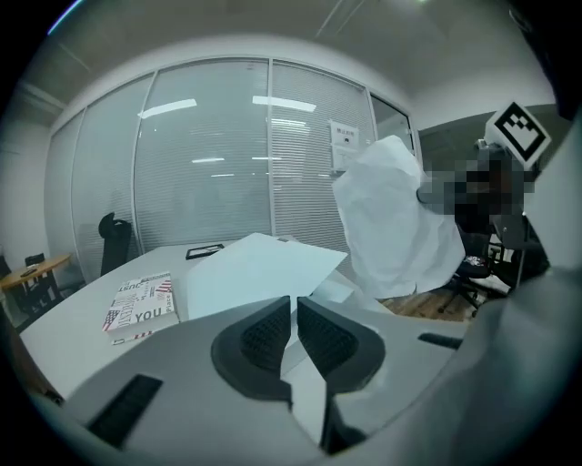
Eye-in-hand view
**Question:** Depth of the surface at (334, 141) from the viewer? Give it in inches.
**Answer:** 41.6 inches

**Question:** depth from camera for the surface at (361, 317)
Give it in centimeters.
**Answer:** 6.2 centimeters

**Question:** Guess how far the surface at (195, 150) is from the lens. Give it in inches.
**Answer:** 30.0 inches

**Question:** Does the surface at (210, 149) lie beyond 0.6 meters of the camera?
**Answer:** Yes

